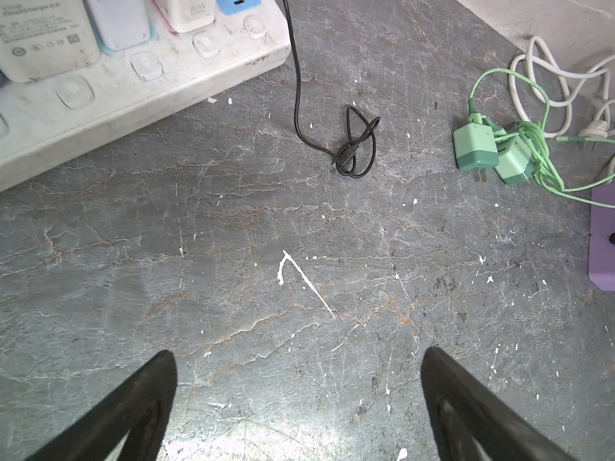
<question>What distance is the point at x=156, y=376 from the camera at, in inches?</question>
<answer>3.3 in.</answer>
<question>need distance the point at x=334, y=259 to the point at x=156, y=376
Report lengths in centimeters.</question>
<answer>16.4 cm.</answer>
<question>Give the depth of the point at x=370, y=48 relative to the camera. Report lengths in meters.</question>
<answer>0.277 m.</answer>
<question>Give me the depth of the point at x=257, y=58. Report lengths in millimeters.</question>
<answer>192 mm.</answer>
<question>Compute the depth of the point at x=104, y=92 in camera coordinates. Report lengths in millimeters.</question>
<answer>146 mm.</answer>
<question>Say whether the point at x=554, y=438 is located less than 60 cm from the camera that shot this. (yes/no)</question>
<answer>Yes.</answer>
